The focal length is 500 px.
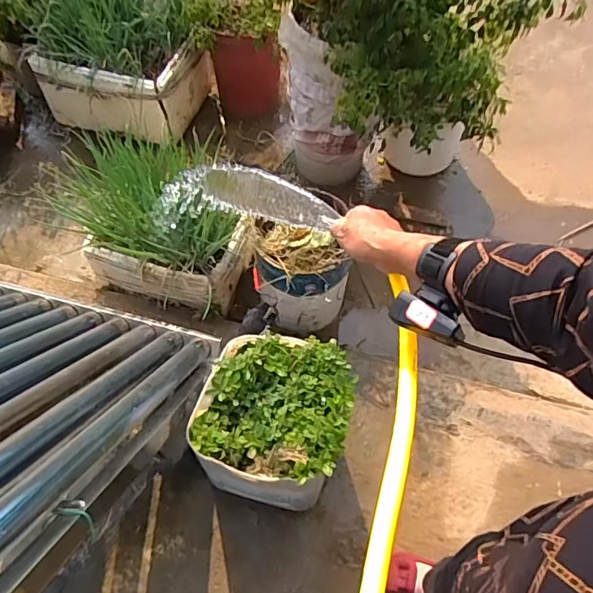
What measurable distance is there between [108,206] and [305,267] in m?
0.542

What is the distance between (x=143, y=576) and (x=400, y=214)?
136.9 centimetres

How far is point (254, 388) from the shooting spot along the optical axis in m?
1.019

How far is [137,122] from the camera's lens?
1.822m

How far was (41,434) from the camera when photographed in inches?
32.22

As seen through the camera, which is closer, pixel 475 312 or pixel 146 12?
pixel 475 312

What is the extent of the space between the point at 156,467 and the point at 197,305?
1.907 feet

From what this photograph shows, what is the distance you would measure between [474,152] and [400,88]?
682 mm

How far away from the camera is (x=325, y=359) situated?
1.038 metres

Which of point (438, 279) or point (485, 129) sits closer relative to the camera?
point (438, 279)

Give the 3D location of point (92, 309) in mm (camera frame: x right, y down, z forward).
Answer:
(-558, 35, 1347)

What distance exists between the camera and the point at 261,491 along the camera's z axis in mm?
1044

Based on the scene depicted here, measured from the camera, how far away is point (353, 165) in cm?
177.8

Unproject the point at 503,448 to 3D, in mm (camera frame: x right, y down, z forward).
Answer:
(520, 382, 1265)

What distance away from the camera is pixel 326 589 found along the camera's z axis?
3.566 ft

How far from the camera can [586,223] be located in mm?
1815

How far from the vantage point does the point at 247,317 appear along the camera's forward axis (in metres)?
1.311

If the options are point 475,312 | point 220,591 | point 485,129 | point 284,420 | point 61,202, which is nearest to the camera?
point 475,312

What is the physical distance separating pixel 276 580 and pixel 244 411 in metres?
0.411

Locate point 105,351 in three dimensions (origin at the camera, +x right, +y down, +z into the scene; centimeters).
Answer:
(-43.0, 12.4, 111.1)

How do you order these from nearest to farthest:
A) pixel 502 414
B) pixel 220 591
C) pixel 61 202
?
1. pixel 220 591
2. pixel 502 414
3. pixel 61 202

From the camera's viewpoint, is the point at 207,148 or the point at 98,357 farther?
the point at 207,148

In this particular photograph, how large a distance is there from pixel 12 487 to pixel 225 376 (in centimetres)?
41.8
